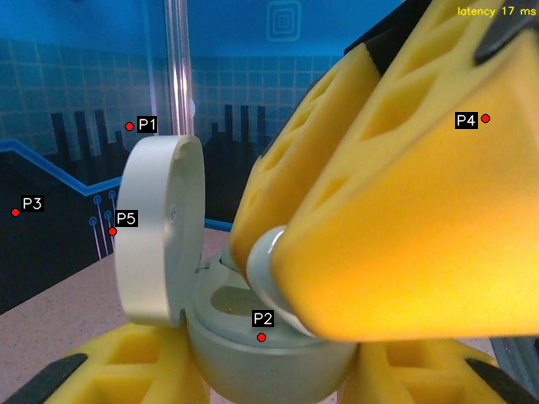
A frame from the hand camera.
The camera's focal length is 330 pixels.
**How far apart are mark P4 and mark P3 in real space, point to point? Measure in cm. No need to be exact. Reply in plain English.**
Roughly 64 cm in a straight line.

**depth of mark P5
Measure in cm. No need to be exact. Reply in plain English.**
69 cm from the camera.

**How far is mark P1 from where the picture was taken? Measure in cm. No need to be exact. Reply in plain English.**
I'd estimate 70 cm.

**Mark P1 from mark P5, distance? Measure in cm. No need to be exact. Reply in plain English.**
They're about 23 cm apart.

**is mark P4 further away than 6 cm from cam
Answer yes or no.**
no

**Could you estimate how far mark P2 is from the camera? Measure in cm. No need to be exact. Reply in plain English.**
6 cm from the camera.

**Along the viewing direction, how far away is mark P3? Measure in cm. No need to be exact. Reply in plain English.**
Somewhere near 51 cm.

